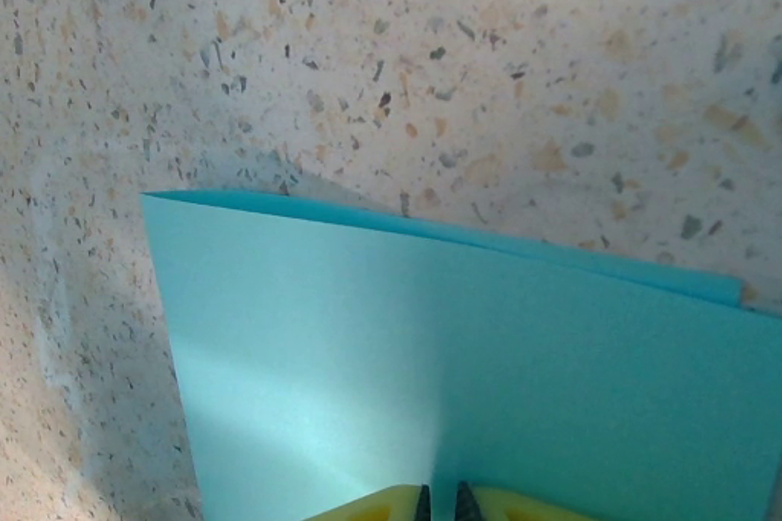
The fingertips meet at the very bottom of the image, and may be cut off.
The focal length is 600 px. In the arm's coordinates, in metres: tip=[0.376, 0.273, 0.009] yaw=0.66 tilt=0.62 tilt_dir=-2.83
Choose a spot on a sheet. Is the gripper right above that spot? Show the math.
Sheet: at (481, 362)
Spot straight below the gripper: (448, 514)
Error right in the image ≈ 0.006 m
Error up in the image ≈ 0.027 m
Image right, in the arm's axes = (cos(yaw), sin(yaw)) = (cos(0.66), sin(0.66)) = (0.790, 0.613)
Image up, in the arm's axes = (-sin(yaw), cos(yaw)) = (-0.613, 0.790)
Move = error right × image right + error up × image up = 0.006 × (0.790, 0.613) + 0.027 × (-0.613, 0.790) = (-0.012, 0.025) m
New position = tip + move = (0.376, 0.273) + (-0.012, 0.025) = (0.364, 0.298) m
Distance to move = √((-0.012)² + 0.025²) = 0.028 m
Lined up (within 0.02 m)? 0.028 ≥ 0.02, so no
